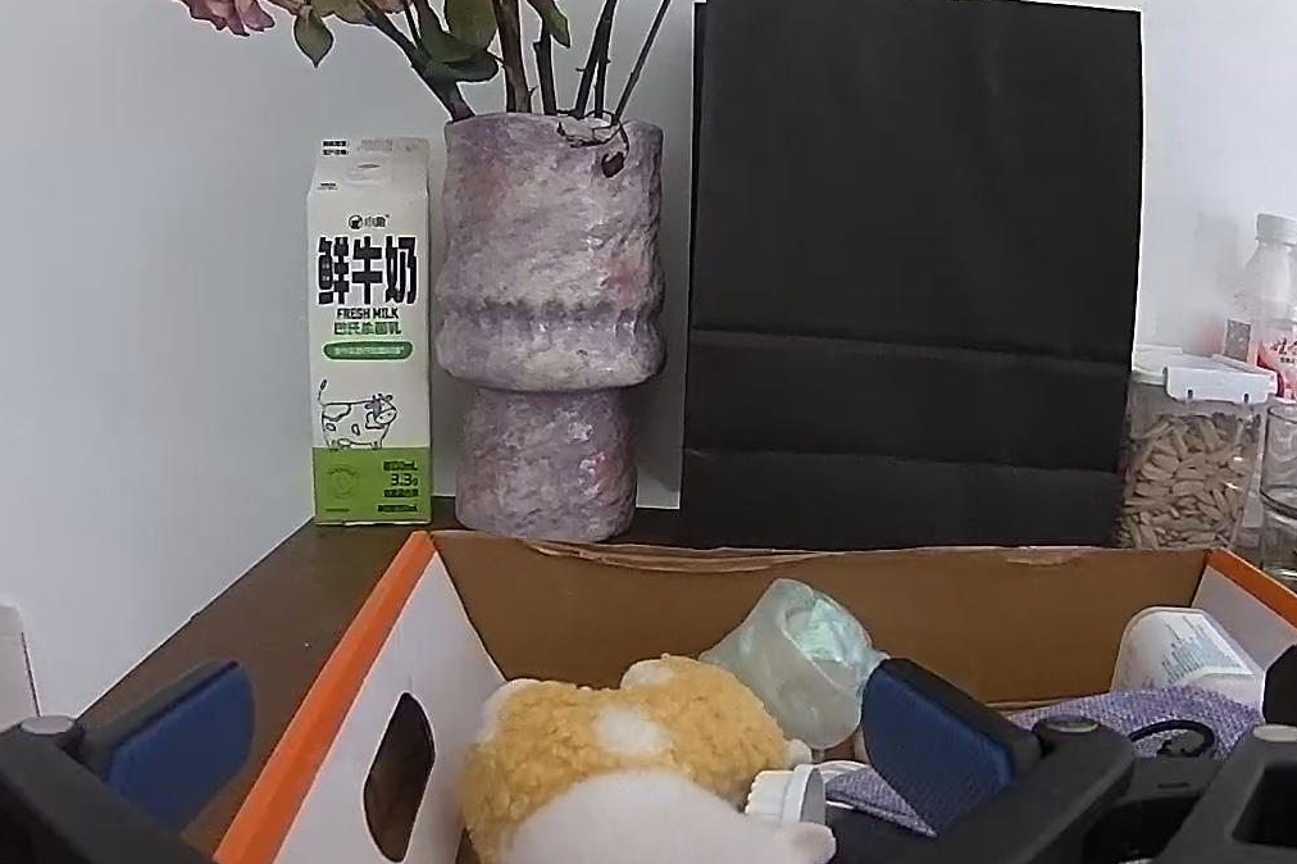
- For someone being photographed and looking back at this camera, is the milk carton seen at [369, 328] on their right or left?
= right
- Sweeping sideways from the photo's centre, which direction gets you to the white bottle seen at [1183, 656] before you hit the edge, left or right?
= right
